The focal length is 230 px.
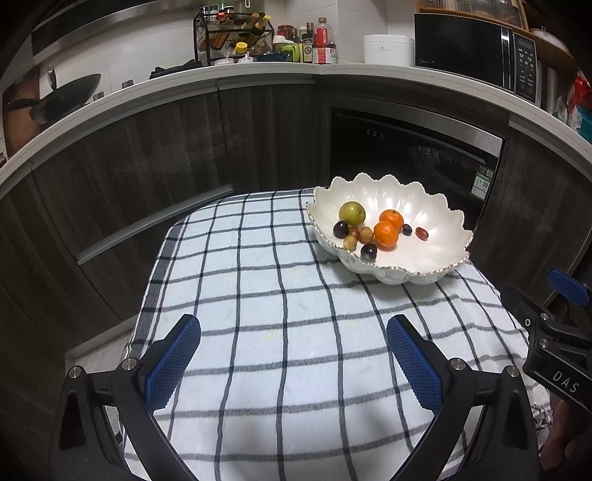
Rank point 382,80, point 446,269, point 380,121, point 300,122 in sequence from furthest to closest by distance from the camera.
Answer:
point 300,122
point 380,121
point 382,80
point 446,269

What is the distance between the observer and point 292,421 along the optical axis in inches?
7.10

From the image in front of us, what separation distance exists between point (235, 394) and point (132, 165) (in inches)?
23.73

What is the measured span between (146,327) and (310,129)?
2.649 feet

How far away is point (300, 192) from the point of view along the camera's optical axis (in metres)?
0.528

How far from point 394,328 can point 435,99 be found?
616 millimetres

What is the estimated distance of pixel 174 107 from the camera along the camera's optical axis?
1.500ft

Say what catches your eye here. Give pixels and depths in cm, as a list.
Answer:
- checked cloth (281, 333): 26.4 cm

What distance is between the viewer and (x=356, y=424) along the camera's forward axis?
0.173m

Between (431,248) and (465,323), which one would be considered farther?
(431,248)

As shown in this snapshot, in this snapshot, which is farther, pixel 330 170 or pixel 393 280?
pixel 330 170

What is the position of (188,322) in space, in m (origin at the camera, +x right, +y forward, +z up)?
(-0.050, 0.097, -0.034)

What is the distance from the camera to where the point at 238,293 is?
12.24 inches

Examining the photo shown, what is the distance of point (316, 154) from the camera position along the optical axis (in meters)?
0.852

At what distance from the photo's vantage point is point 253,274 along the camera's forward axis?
338mm

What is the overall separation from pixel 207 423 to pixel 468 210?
0.703 meters

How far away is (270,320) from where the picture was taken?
0.279 metres

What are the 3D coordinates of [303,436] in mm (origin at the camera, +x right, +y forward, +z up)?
(10, 167, -179)
